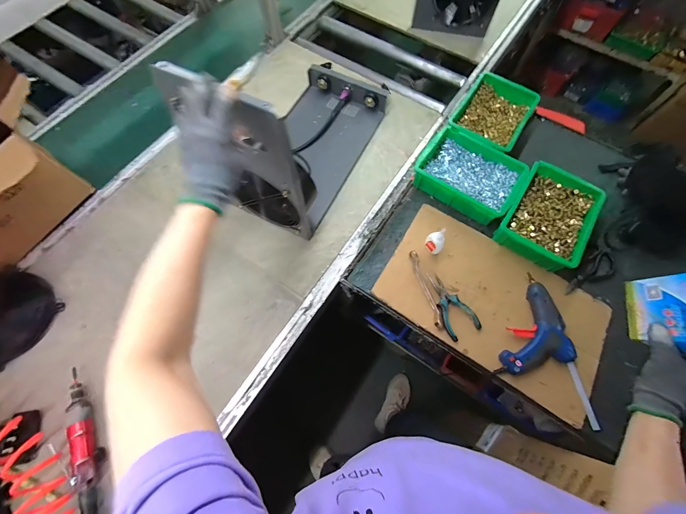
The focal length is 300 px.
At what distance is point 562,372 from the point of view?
24.88 inches

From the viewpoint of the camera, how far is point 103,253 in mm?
744

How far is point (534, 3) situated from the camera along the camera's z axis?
1164 mm

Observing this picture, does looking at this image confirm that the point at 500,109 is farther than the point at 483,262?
Yes

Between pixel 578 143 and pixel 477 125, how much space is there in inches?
11.10

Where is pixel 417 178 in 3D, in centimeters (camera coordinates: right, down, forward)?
(19.4, -20.4, 78.5)

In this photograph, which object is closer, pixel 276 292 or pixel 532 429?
pixel 276 292

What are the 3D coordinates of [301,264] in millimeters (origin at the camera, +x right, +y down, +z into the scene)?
(-103, 19, 751)

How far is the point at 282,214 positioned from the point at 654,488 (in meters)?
0.730

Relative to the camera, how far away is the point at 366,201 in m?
0.811

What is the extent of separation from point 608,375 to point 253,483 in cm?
73.4

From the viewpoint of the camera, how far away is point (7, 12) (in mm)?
542

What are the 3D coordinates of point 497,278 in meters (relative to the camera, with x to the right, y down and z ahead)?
(0.364, 0.050, 0.712)

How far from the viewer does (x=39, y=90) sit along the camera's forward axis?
137.3 cm

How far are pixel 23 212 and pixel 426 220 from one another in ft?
3.096

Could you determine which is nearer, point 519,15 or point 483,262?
point 483,262

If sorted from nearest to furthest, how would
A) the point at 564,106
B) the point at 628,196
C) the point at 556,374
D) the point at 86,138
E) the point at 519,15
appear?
the point at 556,374
the point at 628,196
the point at 86,138
the point at 519,15
the point at 564,106

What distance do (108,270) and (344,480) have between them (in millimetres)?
751

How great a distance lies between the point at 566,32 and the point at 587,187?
4.598 feet

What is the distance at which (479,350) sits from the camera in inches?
25.45

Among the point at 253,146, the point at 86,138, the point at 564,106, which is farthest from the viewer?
the point at 564,106

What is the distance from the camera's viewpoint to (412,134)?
0.891 meters

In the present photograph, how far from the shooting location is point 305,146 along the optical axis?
0.896 m
